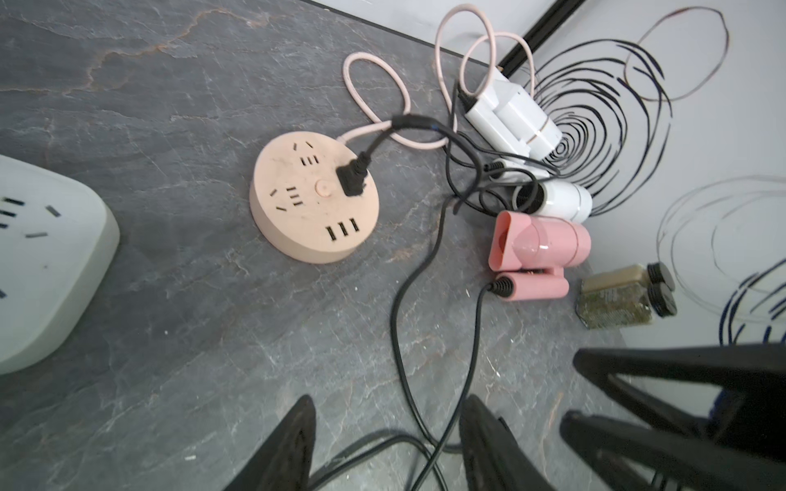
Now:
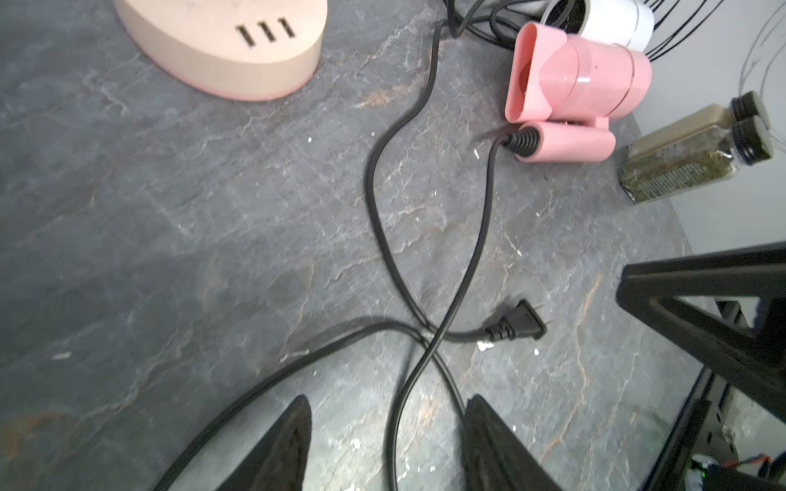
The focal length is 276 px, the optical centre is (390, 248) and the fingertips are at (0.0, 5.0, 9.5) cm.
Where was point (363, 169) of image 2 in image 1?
[389, 309]
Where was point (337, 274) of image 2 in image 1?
[368, 393]
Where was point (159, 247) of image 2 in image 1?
[256, 374]
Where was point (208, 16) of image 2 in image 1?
[311, 223]
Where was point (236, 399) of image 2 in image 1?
out of view
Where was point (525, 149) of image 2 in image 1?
[503, 293]
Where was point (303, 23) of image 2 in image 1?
[364, 221]
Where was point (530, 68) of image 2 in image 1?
[506, 240]
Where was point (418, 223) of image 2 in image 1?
[425, 351]
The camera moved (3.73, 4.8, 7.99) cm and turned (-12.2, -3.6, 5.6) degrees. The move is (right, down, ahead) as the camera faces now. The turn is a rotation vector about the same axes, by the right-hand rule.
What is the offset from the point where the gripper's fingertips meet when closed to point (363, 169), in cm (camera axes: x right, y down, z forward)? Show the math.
In image 1: (389, 309)
Lens distortion: small, but non-square pixels can throw off triangulation
Depth by eye ≈ 19.1 cm
Right of the camera ≈ -1.9 cm
Down from the camera ≈ -5.1 cm
Offset = (right, down, depth) - fingertips = (-1.9, -5.1, 19.1) - (0.0, 5.0, 9.5) = (-1.9, -10.1, 9.6) cm
If I closed now, would that point be between the fingertips? no
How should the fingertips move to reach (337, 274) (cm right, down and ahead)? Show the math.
In image 1: (368, 393)
Lens distortion: small
Corrected for the turn = (368, 393) rotated by (12.2, 3.6, -5.6) degrees = (397, 325)
Disparity in x = 397 - 337 = 60 px
Pixels from centre = 397 - 390 = 7 px
Depth = (focal length * move right - pixels from centre * move ahead) / disparity = (276 * 3.73 - 7 * 7.99) / 60 = (1029.48 - 55.93) / 60 = 973.55 / 60 = 16.2 cm
Right of the camera = (x - centre x) * depth / focal length = (337 - 390) * 16.2 / 276 = -3.1 cm
Down from the camera = (y - centre y) * depth / focal length = (274 - 248) * 16.2 / 276 = 1.5 cm
Offset = (right, down, depth) - fingertips = (-3.1, 1.5, 16.2) - (0.0, 5.0, 9.5) = (-3.1, -3.5, 6.7) cm
If I closed now, would that point be between the fingertips? no
